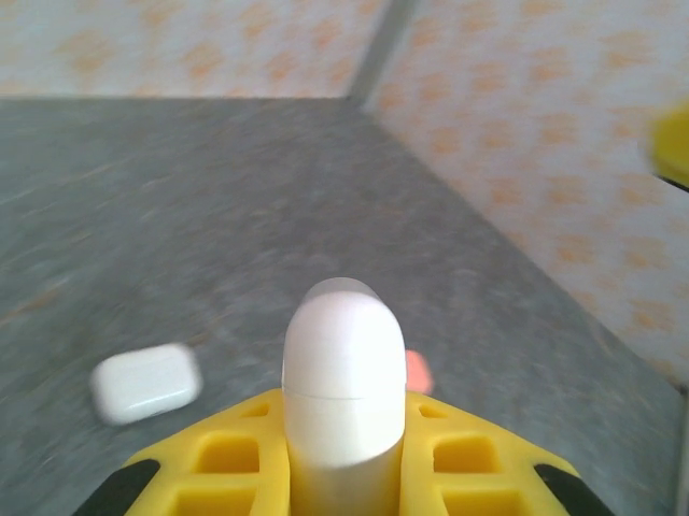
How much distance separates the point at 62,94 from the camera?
0.468 metres

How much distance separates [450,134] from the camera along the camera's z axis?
0.742 m

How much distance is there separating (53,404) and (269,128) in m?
0.438

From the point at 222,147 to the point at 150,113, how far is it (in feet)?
0.299

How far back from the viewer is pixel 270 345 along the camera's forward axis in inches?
13.67

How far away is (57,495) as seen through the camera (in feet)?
0.738

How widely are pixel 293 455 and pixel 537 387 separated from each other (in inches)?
18.00

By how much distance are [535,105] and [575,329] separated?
33.8 cm

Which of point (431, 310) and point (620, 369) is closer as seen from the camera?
point (431, 310)

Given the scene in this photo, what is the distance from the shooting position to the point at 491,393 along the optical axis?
1.367 feet

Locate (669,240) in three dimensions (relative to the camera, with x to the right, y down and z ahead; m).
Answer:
(0.454, -0.026, 0.577)

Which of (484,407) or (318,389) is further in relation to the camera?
(484,407)

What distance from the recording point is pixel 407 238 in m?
0.546

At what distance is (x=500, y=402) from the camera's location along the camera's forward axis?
16.28 inches

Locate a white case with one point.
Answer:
(342,355)

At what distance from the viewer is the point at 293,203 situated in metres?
0.492

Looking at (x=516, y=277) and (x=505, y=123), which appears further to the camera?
(x=505, y=123)

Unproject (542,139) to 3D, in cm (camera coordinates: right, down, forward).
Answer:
(31.2, -18.5, 64.8)
